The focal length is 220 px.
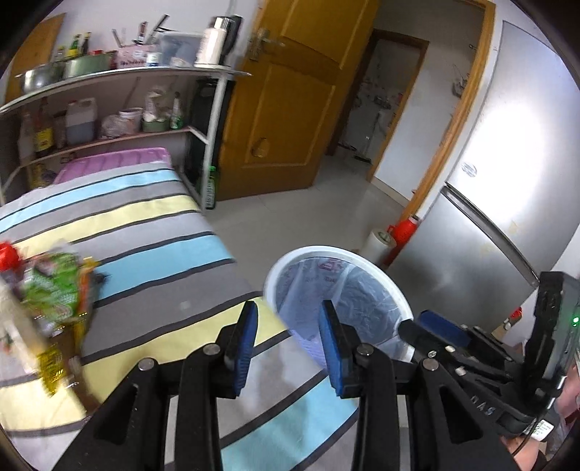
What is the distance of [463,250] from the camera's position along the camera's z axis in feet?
1.742

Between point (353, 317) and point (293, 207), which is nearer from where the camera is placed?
point (353, 317)

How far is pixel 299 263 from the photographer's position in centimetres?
35.2

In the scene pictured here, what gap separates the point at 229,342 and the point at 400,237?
1.135m

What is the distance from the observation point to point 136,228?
0.756ft

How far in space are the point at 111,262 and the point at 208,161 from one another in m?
0.838

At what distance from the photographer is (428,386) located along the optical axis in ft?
0.173

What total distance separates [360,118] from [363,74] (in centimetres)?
74.1

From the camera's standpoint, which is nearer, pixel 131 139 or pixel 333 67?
pixel 131 139

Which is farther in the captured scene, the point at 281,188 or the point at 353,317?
the point at 281,188

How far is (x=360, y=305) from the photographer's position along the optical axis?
16.04 inches

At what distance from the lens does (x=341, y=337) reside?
0.283ft

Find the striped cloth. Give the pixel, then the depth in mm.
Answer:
(152, 232), 235 mm

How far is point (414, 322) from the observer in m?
0.144

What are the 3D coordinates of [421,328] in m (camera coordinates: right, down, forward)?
(0.101, 0.060, 0.137)

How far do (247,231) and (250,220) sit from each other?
9.8cm

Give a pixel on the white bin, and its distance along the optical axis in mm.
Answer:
(384,286), 362 mm

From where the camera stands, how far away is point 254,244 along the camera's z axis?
104.3cm

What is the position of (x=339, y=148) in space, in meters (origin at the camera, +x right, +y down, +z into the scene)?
(0.729, -1.397, 2.811)
